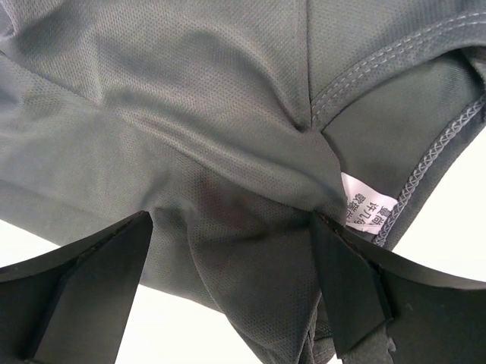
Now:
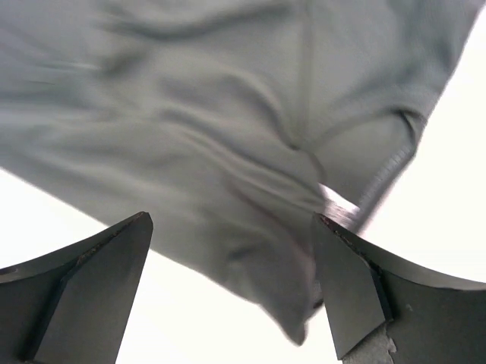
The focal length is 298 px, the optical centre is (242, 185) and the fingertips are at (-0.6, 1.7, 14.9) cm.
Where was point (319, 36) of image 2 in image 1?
out of view
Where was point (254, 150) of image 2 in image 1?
[244, 137]
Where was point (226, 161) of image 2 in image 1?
[207, 154]
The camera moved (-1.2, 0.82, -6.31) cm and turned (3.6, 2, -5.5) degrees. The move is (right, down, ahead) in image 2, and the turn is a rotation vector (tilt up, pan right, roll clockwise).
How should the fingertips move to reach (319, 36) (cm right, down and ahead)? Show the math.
In image 1: out of view, so can't triangulate
Depth ≈ 18.5 cm
Right of the camera = (x - centre x) × depth / focal length = (319 - 242) × 18.5 / 298 = 4.8 cm
Down from the camera = (y - centre y) × depth / focal length = (36 - 185) × 18.5 / 298 = -9.2 cm
From the fingertips = (right, down, depth) - fingertips = (4.8, -9.2, 18.5) - (-0.6, 1.7, 14.9) = (5.4, -10.9, 3.6) cm
Between the fingers? no
